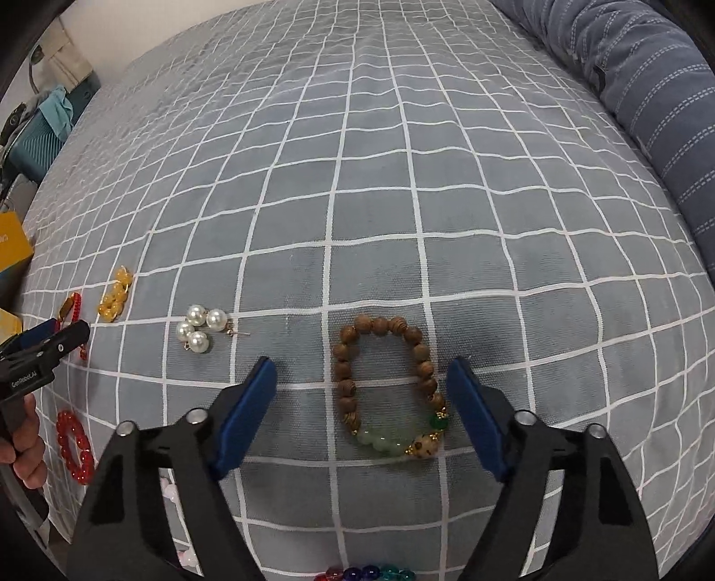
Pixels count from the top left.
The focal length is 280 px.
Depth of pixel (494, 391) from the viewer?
About 3.3 in
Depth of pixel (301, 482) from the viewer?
About 3.9 in
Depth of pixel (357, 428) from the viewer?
About 4.3 in
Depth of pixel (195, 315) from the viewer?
About 4.9 in
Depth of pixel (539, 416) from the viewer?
About 4.0 in
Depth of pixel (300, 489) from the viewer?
About 3.9 in
